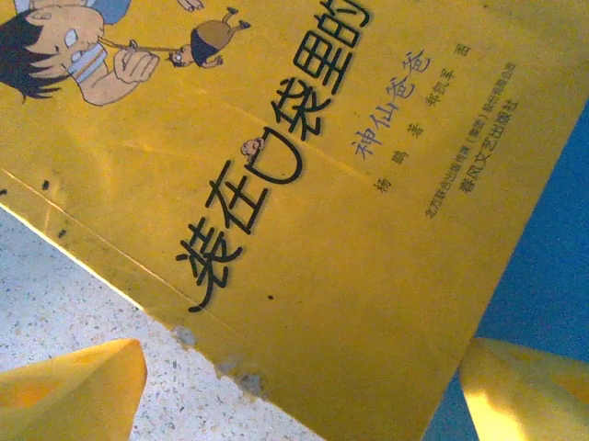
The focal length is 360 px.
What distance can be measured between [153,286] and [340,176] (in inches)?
1.99

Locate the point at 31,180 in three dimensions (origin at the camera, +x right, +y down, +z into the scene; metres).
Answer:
(-0.071, -0.012, 0.095)

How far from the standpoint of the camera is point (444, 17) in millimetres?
96

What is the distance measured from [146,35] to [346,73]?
6.1 cm

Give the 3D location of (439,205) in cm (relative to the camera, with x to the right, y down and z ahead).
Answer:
(3.3, -0.4, 8.2)

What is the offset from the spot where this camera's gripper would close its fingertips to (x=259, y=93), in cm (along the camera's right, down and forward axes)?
(-1.1, -6.9, 0.2)

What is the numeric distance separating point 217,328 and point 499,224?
0.218ft

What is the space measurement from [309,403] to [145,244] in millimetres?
52

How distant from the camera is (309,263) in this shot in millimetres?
81

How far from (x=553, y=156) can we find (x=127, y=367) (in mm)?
112

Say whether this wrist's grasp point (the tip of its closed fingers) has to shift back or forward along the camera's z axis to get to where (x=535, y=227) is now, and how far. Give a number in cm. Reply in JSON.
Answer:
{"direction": "forward", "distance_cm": 2.6}

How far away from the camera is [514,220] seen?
0.080 metres

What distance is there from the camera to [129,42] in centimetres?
10.5

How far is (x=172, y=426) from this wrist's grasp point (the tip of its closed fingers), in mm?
196

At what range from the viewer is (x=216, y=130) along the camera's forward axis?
0.307ft

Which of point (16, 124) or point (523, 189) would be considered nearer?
point (523, 189)

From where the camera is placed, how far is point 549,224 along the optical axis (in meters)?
0.119

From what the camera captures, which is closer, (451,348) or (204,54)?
(451,348)

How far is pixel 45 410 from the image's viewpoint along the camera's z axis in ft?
0.195

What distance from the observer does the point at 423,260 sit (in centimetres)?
7.9

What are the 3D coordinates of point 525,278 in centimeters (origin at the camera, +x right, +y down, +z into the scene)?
(7.4, 1.8, 11.5)

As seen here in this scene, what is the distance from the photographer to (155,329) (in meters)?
0.261

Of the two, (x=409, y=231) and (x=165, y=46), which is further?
(x=165, y=46)

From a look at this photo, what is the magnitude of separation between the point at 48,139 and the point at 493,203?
11.6cm

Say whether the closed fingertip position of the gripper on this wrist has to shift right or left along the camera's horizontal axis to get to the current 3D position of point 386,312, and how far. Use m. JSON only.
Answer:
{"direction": "right", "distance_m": 0.018}
